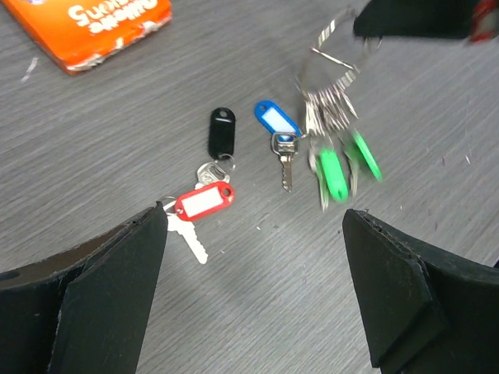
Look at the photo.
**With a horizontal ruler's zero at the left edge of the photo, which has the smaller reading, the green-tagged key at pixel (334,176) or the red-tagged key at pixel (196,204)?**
The red-tagged key

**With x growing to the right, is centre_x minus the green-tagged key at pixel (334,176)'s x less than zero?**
Yes

